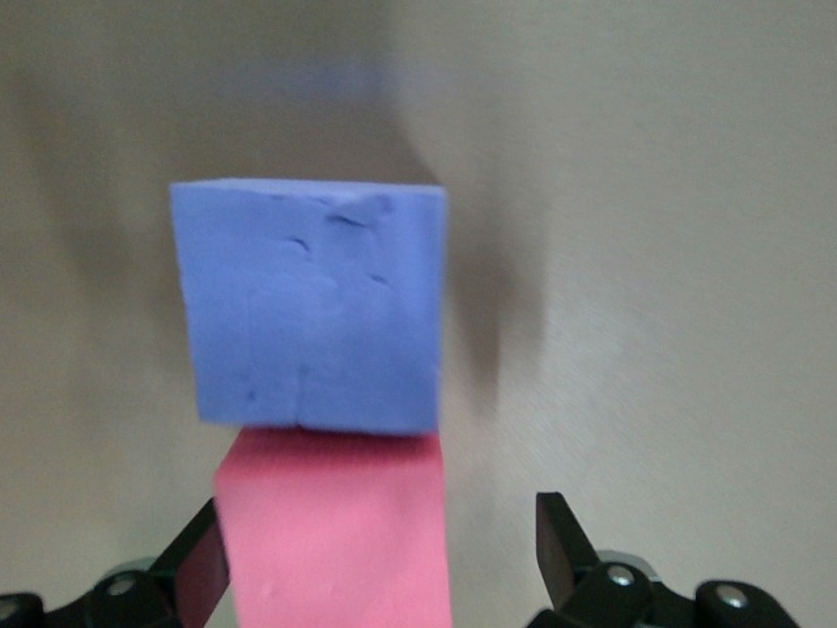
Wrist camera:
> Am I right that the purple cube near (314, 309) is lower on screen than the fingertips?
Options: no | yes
no
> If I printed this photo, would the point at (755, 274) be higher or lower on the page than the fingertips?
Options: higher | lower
higher
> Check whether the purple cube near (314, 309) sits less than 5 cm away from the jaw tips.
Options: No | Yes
No
